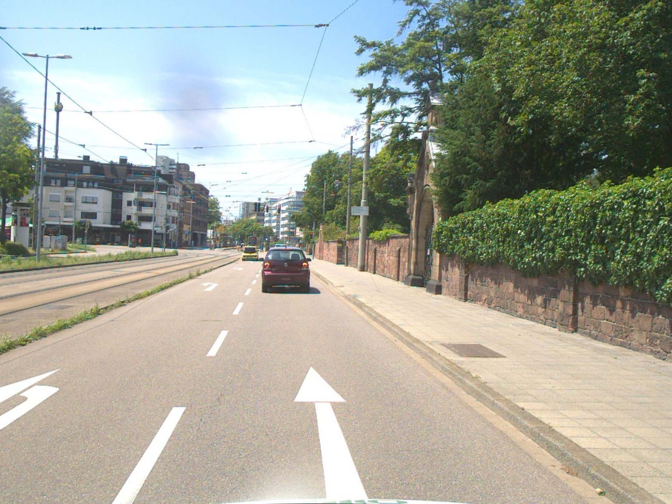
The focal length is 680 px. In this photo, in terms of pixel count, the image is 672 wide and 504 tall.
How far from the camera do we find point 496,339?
10.8 metres

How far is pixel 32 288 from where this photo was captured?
20.2 meters

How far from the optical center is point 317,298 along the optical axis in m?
19.3

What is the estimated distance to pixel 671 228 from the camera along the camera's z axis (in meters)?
8.80

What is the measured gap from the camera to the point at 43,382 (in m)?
7.44

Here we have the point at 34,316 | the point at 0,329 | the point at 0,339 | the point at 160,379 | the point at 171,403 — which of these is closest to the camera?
the point at 171,403

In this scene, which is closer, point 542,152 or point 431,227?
point 542,152

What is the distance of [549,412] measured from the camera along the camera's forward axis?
6.03 meters

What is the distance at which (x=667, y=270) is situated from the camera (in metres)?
9.21

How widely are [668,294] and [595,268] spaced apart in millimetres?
1824

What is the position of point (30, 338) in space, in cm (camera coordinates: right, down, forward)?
(-478, 129, 1051)

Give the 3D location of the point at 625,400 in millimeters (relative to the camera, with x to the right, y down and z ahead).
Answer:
(2751, 1347, 6539)

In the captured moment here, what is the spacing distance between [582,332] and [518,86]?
20.0 ft

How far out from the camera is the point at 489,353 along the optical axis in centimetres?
940

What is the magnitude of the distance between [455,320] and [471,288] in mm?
5415

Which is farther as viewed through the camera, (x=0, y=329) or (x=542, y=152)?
(x=542, y=152)

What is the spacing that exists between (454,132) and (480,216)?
2.93 m

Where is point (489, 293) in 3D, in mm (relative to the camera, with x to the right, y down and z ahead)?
(3851, 990, 17165)

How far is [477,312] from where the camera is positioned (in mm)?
15394

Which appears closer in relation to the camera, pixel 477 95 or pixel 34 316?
pixel 34 316

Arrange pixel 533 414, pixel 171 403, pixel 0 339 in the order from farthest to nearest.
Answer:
1. pixel 0 339
2. pixel 171 403
3. pixel 533 414

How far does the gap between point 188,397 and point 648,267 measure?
6506 millimetres

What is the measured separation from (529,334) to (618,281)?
172cm
